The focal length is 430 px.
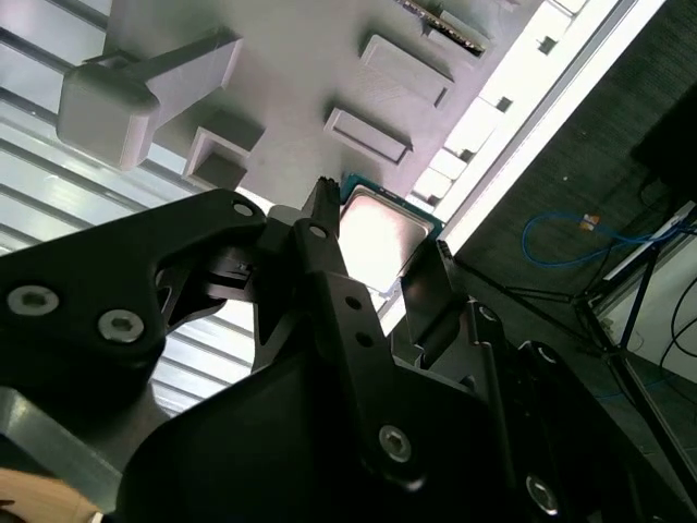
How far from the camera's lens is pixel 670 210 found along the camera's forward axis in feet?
3.87

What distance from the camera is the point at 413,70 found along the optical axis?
25.3 centimetres

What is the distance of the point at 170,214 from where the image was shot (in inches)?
3.67

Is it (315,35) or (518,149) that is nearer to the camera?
(315,35)

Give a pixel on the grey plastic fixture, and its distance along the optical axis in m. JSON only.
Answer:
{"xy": [295, 64], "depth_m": 0.265}

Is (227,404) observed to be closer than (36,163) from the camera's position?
Yes

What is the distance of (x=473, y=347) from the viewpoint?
104 mm

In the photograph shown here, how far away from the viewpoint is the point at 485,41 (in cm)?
23.1

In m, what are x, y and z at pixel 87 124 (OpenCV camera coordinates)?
(-0.091, -0.047, 0.150)

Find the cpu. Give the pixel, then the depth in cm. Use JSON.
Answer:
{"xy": [384, 233], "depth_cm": 15.0}

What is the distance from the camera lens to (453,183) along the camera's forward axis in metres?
0.31

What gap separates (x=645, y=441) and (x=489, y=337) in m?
2.21

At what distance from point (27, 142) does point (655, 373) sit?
5.929 ft

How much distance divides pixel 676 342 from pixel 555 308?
0.36 m

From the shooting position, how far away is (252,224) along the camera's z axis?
0.10 meters

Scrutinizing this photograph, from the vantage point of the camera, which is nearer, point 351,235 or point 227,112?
point 351,235

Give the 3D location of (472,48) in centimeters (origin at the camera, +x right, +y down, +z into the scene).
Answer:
(6.7, -11.4, 23.2)

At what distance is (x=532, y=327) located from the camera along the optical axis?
1.46m

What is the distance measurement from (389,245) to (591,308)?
136.5cm
